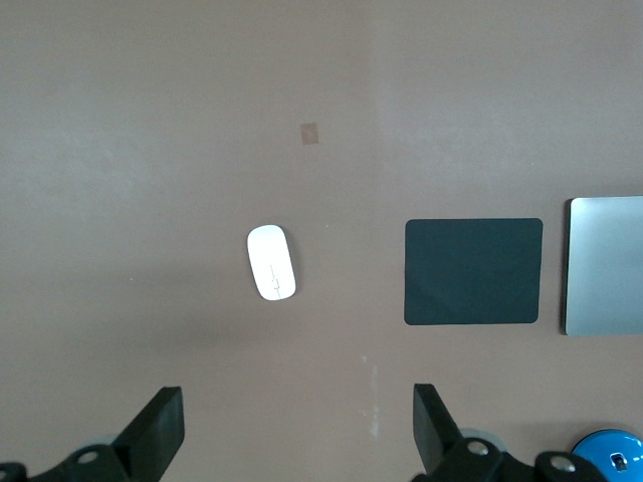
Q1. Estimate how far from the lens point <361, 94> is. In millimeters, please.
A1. 560

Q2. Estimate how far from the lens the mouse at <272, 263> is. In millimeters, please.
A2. 573

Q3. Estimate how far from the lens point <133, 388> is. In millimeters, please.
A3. 615

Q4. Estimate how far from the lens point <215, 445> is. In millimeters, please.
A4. 627

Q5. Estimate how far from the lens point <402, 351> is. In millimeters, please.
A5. 607

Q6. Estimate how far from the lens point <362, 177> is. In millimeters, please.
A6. 575

